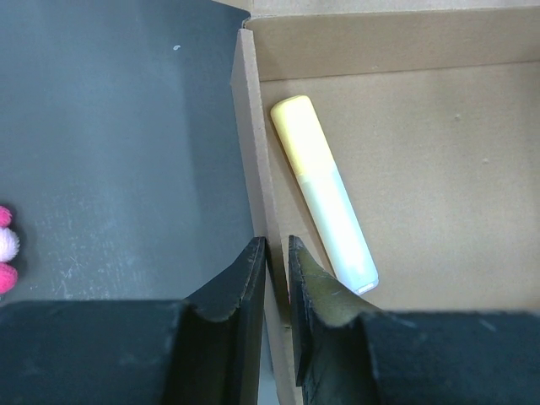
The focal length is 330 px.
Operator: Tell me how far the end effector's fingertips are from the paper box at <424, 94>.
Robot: 5.9in
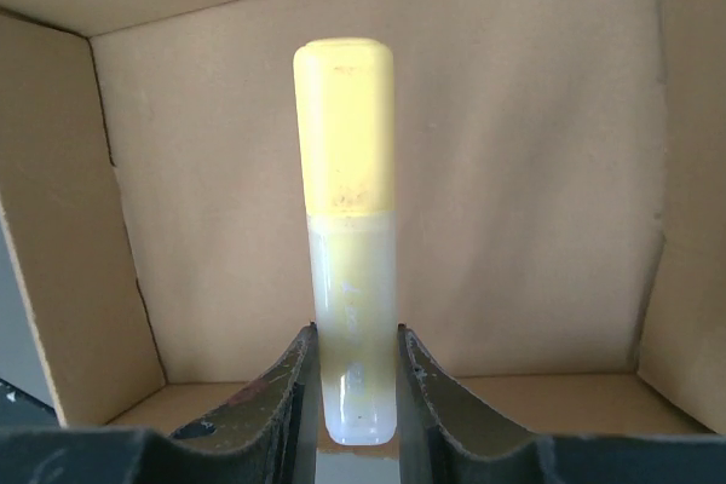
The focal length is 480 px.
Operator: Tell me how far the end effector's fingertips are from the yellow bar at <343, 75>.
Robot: 3.1in
